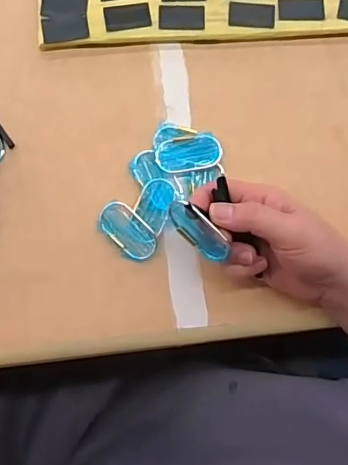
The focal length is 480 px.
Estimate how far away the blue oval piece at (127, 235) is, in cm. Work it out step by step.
Edge pixels: (104, 207), (152, 255)
Real size ≈ 6.0 cm
Apparent size = √((152 - 104)² + (255 - 207)²) = 68 px
Distance = focal length · real size / apparent size = 480 · 6.0 / 68 = 42.4 cm
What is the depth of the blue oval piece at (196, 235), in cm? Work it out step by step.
Edge pixels: (171, 204), (228, 257)
Real size ≈ 5.9 cm
Apparent size = √((228 - 171)² + (257 - 204)²) = 78 px
Distance = focal length · real size / apparent size = 480 · 5.9 / 78 = 36.3 cm
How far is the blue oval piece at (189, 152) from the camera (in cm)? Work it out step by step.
Edge pixels: (155, 159), (222, 147)
Real size ≈ 6.1 cm
Apparent size = √((222 - 155)² + (159 - 147)²) = 68 px
Distance = focal length · real size / apparent size = 480 · 6.1 / 68 = 43.1 cm
